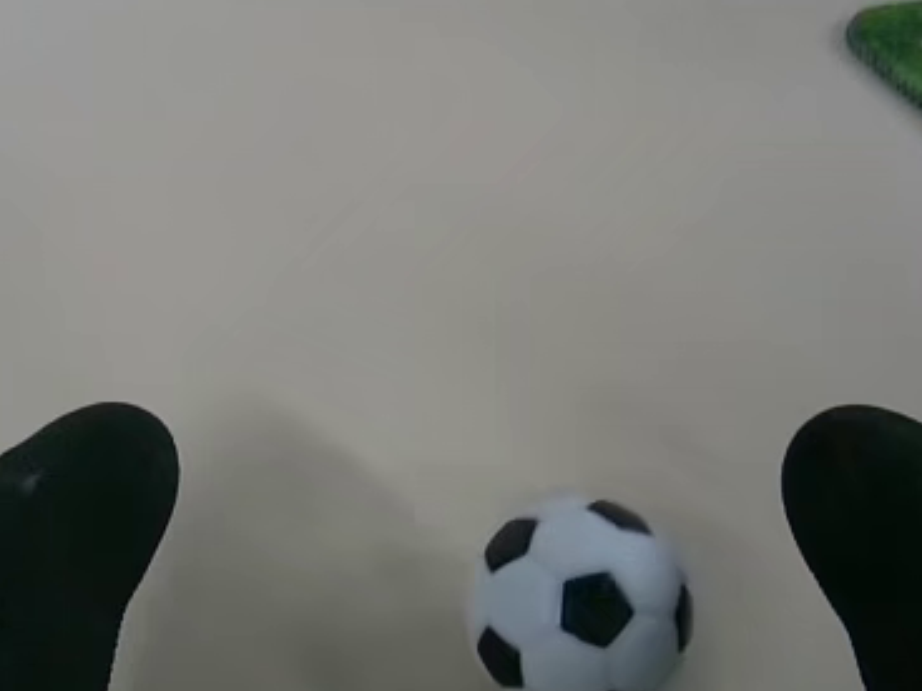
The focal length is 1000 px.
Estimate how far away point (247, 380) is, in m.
0.129
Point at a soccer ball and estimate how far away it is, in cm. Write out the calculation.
Position in the image: (581, 606)
Endpoints: (495, 538), (659, 683)
Apparent size = √((659 − 495)² + (683 − 538)²) = 219 px
Real size ≈ 2.2 cm
Distance = focal length × real size / apparent size = 1000 × 2.2 / 219 = 10.0 cm
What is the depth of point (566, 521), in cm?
10.6
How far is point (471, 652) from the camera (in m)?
0.107
